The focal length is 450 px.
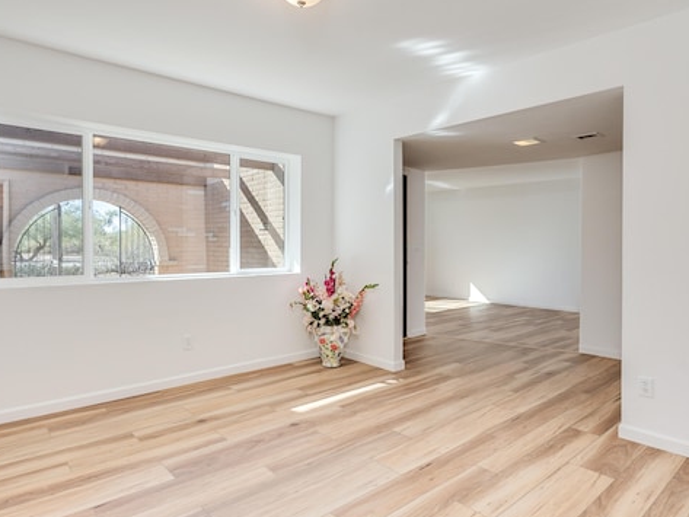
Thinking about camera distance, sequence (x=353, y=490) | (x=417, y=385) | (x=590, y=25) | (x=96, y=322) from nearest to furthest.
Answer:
(x=353, y=490) < (x=590, y=25) < (x=96, y=322) < (x=417, y=385)

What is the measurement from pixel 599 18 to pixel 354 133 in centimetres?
238

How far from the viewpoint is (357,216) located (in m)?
4.64

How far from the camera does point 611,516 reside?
6.74ft

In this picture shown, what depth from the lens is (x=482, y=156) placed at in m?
5.13

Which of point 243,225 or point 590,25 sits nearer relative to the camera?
point 590,25

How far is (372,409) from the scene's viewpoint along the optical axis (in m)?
3.30

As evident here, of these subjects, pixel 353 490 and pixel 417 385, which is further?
pixel 417 385

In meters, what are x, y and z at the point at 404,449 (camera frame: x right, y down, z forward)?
(0.35, 1.13, 2.68)

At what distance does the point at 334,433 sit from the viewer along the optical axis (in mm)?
2888

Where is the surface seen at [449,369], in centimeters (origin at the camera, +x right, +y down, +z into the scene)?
(101, 107, 439)

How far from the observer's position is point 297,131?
4.52 m

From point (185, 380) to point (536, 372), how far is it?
321 centimetres

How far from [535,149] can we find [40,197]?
4.53 metres

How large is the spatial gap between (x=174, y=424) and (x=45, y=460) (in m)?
0.74

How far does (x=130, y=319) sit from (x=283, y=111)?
2.38m

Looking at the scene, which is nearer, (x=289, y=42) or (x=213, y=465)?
(x=213, y=465)

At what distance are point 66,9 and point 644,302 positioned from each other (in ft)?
12.6

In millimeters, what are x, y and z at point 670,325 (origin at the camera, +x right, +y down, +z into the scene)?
(1904, 391, 2700)

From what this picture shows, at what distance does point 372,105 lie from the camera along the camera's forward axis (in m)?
4.38

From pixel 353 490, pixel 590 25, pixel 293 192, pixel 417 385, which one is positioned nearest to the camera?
pixel 353 490

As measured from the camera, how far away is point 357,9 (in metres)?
2.55

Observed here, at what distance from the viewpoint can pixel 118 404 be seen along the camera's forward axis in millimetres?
3332
